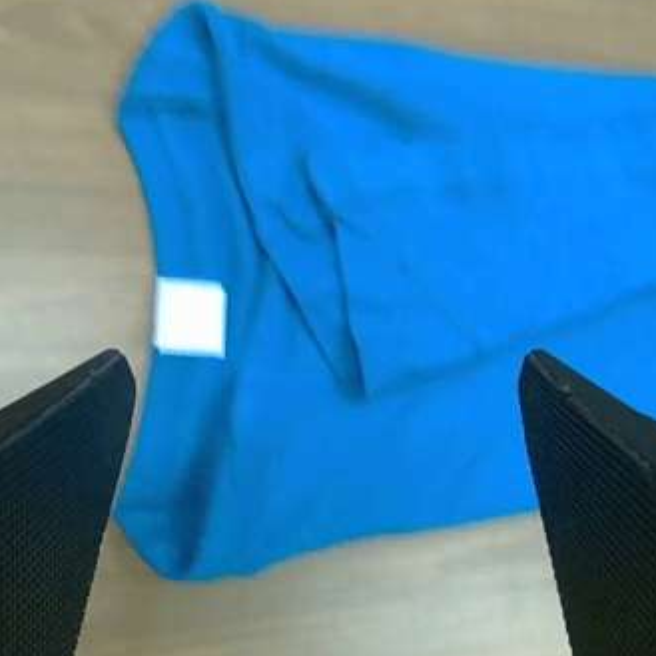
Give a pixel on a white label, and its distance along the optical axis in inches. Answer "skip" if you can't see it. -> (190,318), 11 inches
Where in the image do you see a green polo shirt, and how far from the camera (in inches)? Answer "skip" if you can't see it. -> skip
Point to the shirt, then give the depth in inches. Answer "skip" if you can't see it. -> (549,242), 13 inches
